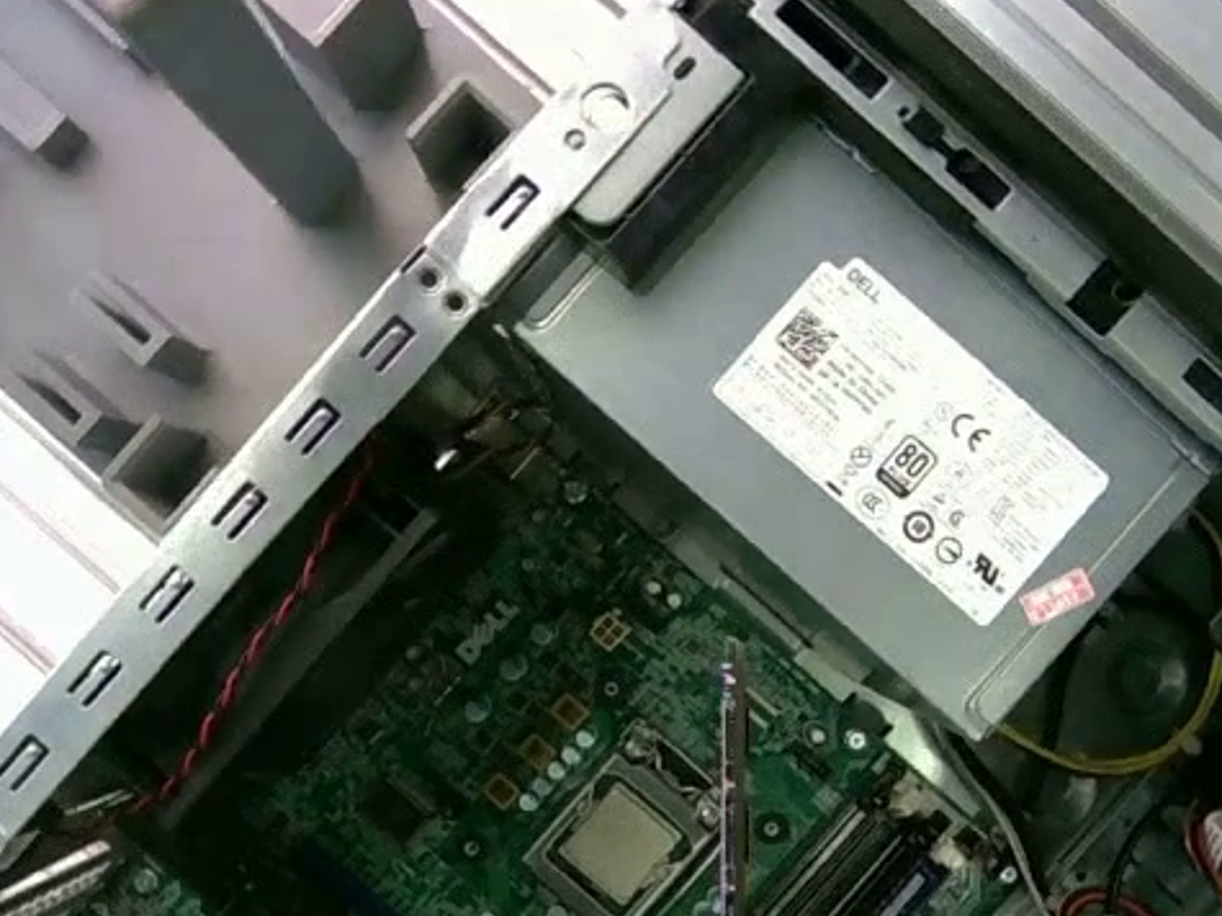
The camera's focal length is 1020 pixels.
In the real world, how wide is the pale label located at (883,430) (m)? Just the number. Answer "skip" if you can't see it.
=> 0.042
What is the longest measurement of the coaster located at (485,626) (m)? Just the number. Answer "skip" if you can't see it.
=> skip
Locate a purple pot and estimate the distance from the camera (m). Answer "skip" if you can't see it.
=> skip
